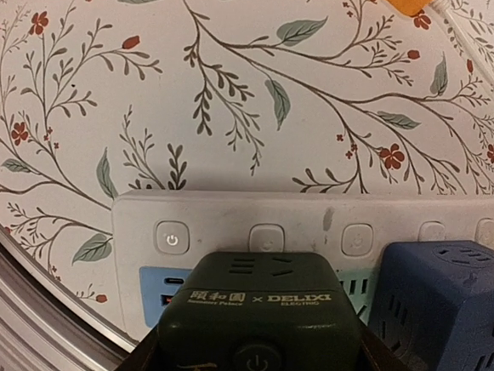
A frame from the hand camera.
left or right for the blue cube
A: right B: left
A: right
